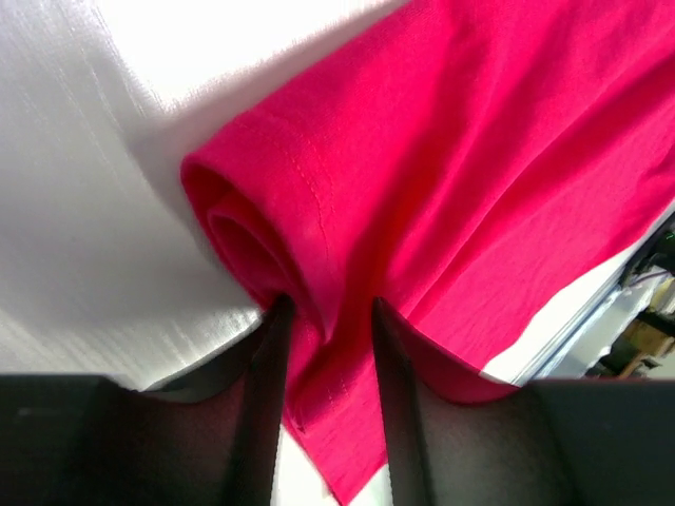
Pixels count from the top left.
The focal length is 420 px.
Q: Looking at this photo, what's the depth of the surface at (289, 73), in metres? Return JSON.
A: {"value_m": 0.109}
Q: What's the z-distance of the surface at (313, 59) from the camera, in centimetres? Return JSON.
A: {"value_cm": 11.2}
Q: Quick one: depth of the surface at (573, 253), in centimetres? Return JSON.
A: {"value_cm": 35.5}
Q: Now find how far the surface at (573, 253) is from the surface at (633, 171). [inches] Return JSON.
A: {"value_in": 3.3}
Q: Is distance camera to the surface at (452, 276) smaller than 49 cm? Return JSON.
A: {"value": true}
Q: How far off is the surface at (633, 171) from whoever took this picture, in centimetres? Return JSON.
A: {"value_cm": 34.5}
